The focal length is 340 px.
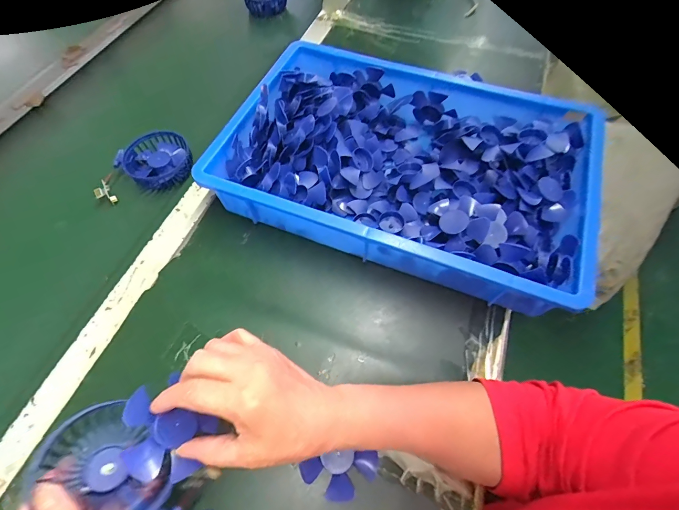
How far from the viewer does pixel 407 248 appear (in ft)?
1.14

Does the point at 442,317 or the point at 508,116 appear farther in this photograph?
the point at 508,116

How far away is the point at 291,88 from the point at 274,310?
1.056ft

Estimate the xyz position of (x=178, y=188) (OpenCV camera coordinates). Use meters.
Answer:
(-0.224, -0.092, 0.479)

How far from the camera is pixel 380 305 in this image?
405 millimetres

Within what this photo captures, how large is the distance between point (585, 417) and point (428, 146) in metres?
0.37

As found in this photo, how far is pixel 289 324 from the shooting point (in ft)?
1.28

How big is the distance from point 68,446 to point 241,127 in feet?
1.20

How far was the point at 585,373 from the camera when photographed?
1202mm

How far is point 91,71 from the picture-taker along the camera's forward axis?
0.60m

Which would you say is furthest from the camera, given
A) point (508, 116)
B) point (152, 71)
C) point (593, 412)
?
point (152, 71)

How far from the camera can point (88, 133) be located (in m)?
0.53

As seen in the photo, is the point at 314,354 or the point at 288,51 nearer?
the point at 314,354

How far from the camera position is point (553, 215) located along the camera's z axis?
367 mm

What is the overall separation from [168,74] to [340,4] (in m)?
0.35

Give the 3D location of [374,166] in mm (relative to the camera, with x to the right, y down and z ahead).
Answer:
(46, -116, 452)

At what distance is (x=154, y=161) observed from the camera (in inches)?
18.93

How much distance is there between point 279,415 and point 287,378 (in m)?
0.03

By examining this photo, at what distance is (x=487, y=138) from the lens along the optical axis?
466 mm

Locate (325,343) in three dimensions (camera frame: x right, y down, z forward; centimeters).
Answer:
(-1.5, 9.9, 38.4)

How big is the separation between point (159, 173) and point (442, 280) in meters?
0.41

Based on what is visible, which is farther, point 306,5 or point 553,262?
point 306,5

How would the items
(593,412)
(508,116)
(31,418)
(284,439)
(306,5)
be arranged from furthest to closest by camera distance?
(306,5) → (508,116) → (31,418) → (593,412) → (284,439)
